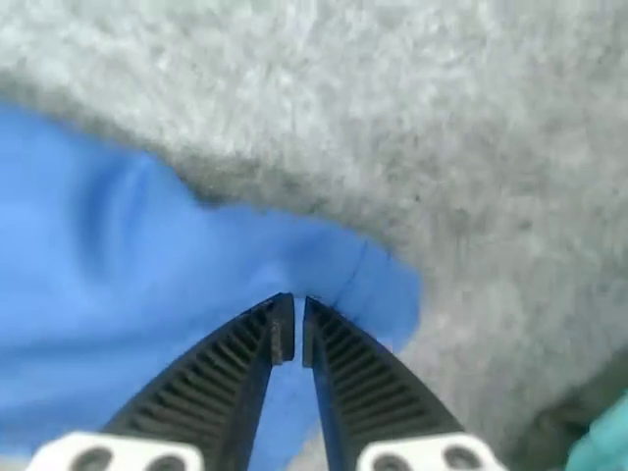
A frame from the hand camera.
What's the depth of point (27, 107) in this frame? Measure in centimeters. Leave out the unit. 12.1
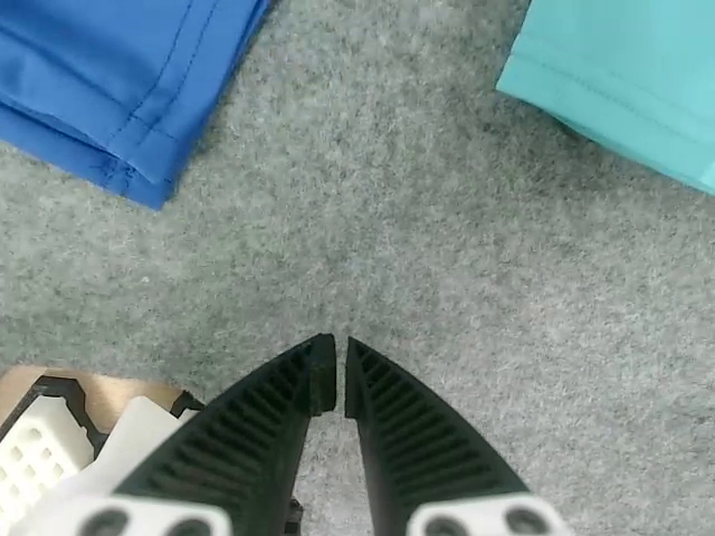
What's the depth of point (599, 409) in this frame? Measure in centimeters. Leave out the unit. 23.6
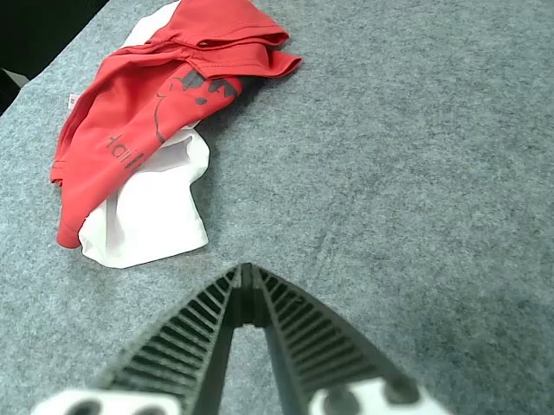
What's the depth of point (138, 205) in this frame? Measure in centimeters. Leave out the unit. 30.1
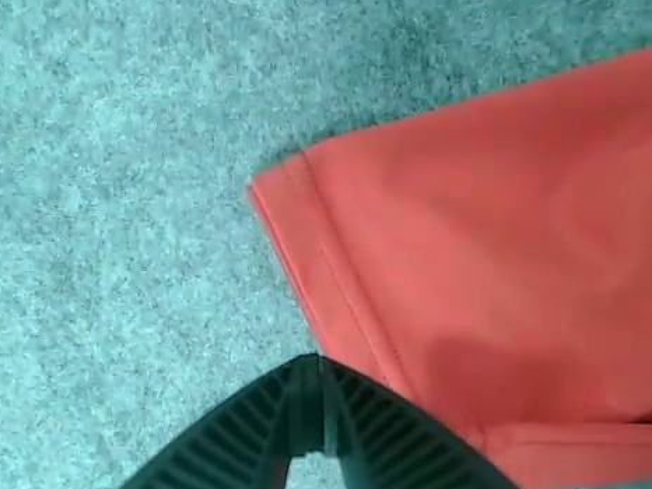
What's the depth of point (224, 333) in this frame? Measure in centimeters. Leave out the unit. 21.1
